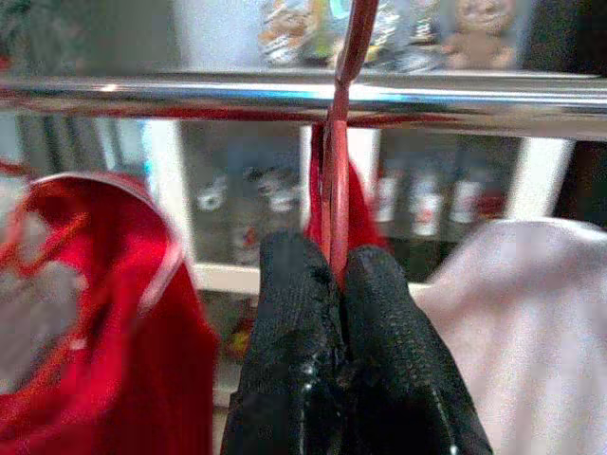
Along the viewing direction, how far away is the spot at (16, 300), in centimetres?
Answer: 36.2 cm.
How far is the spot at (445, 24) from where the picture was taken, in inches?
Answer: 28.3 in.
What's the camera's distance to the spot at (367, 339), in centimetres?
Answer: 6.4 cm.
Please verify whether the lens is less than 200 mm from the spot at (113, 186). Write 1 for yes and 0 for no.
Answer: 0
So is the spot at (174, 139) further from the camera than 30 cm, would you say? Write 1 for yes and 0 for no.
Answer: 1
